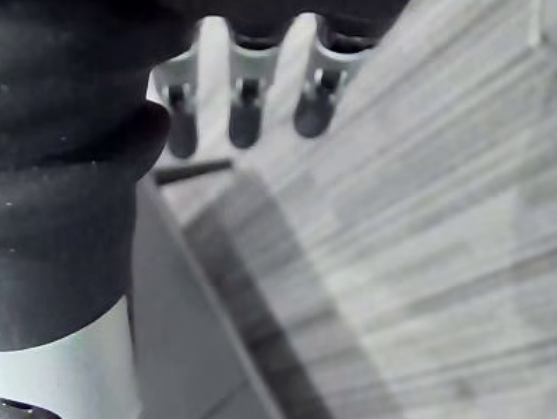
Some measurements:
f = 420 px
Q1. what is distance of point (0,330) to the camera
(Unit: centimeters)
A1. Looks like 5.6 centimeters.

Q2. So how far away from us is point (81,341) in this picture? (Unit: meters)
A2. Somewhere near 0.063 meters.

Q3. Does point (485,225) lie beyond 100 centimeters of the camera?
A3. nope

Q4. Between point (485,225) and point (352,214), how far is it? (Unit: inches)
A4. Roughly 7.6 inches in a straight line.

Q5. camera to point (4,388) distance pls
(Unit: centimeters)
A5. It's about 6.2 centimeters away.

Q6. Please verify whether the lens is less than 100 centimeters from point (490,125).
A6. yep

